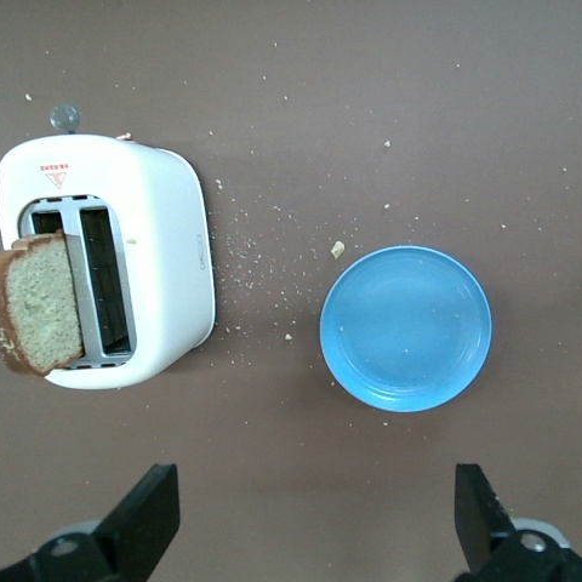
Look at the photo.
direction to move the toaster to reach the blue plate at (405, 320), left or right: right
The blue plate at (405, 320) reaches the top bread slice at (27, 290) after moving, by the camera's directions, 30.9 cm to the left, 3.3 cm up and 20.7 cm back.
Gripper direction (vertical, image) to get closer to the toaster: up.
